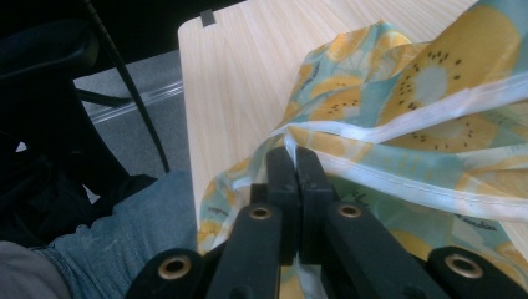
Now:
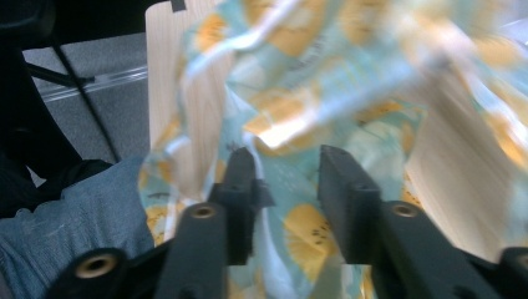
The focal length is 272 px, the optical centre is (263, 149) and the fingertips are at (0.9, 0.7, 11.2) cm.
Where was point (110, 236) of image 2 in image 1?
[158, 249]
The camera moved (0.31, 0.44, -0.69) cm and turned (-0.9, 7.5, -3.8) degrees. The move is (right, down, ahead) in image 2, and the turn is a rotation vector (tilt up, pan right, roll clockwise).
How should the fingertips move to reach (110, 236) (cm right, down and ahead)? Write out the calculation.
Same point in image 1: (158, 249)
Lens distortion: small
Corrected for the turn = (158, 249) rotated by (0.9, -7.5, 3.8) degrees = (109, 242)
Disparity in y = 242 - 236 = 6 px, too small to triangulate
Estimated depth: about 28.6 cm
Right of the camera: about -16.3 cm
Down from the camera: about 9.2 cm
Offset = (right, down, depth) - fingertips = (-16.3, 9.2, 28.6) - (0.9, 0.7, 11.2) = (-17.2, 8.5, 17.4) cm
Between the fingers? no
